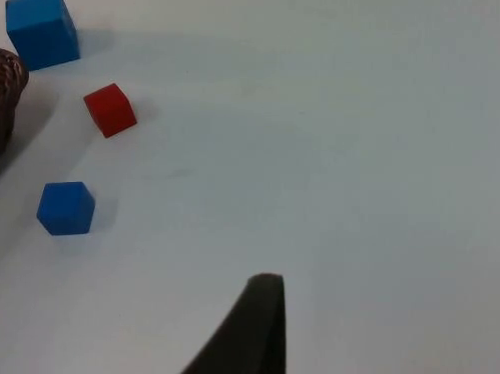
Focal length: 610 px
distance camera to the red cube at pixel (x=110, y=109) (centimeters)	50.8
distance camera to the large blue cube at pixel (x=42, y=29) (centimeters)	55.4
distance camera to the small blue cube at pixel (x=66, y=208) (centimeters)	44.4
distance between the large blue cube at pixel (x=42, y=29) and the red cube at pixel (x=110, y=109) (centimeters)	11.6
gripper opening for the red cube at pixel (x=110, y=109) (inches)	1.2
